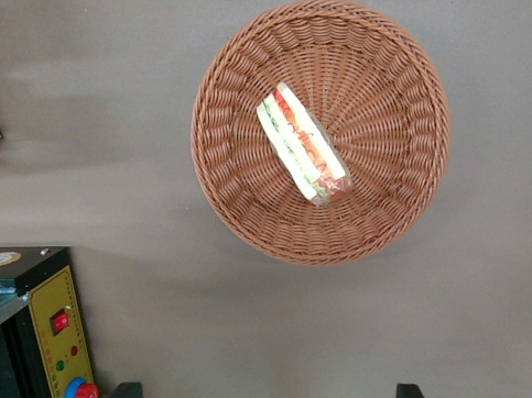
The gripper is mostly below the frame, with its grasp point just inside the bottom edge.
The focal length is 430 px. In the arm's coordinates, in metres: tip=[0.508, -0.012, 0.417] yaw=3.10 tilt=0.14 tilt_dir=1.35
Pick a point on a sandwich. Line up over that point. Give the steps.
Sandwich: pixel (303, 146)
Going straight down, the gripper lands at: (301, 198)
Offset right in the picture: about 0.006 m
Offset up in the picture: about 0.070 m
Picture right, in the arm's axes = (cos(yaw), sin(yaw)) = (cos(3.10), sin(3.10)) = (-0.999, 0.042)
Picture up, in the arm's axes = (-sin(yaw), cos(yaw)) = (-0.042, -0.999)
Move = offset right * picture right + offset up * picture up = 0.006 * (-0.999, 0.042) + 0.070 * (-0.042, -0.999) = (-0.009, -0.070) m
Goal = tip + move = (0.508, -0.012) + (-0.009, -0.070) = (0.499, -0.082) m
Distance to move = sqrt((-0.009)^2 + (-0.070)^2) = 0.071 m
Lined up before moving (within 0.02 m)? 0.071 >= 0.02, so no
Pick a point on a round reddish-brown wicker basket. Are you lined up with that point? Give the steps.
Round reddish-brown wicker basket: pixel (391, 205)
Going straight down, the gripper lands at: (301, 198)
Offset right in the picture: about 0.114 m
Offset up in the picture: about -0.006 m
Picture right, in the arm's axes = (cos(yaw), sin(yaw)) = (cos(3.10), sin(3.10)) = (-0.999, 0.042)
Picture up, in the arm's axes = (-sin(yaw), cos(yaw)) = (-0.042, -0.999)
Move = offset right * picture right + offset up * picture up = 0.114 * (-0.999, 0.042) + (-0.006) * (-0.042, -0.999) = (-0.114, 0.011) m
Goal = tip + move = (0.508, -0.012) + (-0.114, 0.011) = (0.394, -0.001) m
Distance to move = sqrt((-0.114)^2 + 0.011^2) = 0.115 m
Lined up (within 0.02 m)? 0.115 >= 0.02, so no
